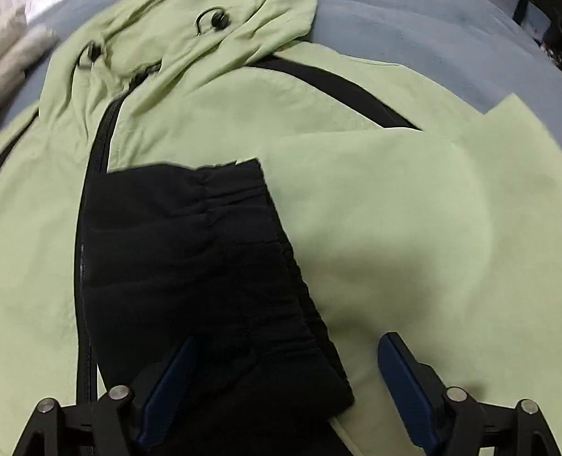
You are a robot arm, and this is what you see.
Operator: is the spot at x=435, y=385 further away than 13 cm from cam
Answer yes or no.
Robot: No
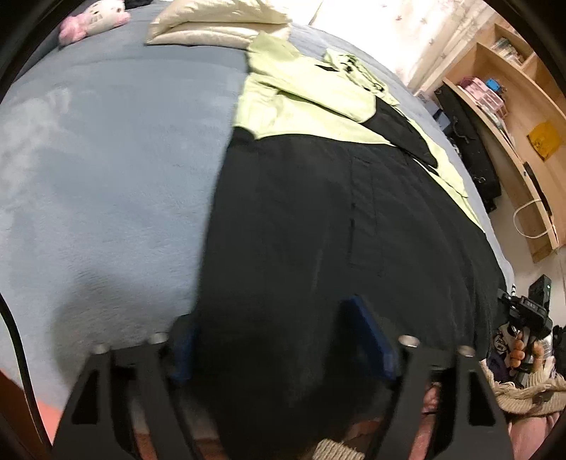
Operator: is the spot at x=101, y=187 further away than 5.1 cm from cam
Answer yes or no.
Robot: Yes
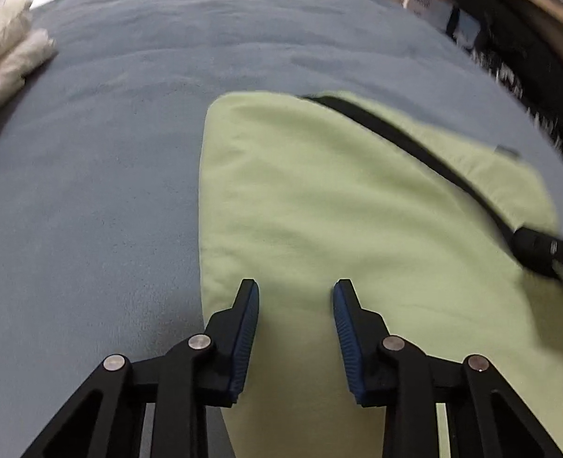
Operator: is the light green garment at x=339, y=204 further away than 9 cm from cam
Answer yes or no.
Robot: Yes
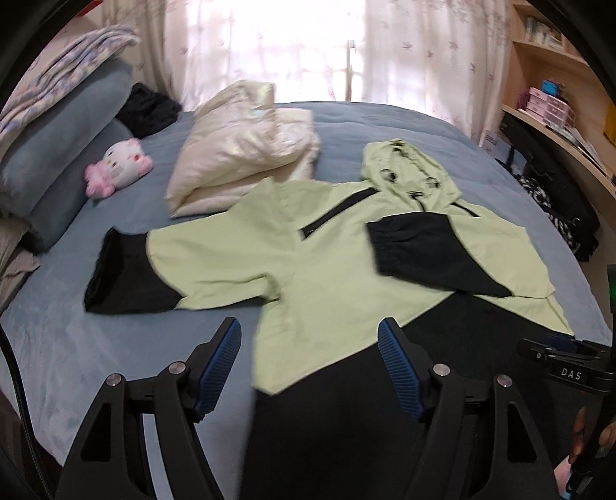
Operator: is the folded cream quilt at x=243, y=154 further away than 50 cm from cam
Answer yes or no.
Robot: No
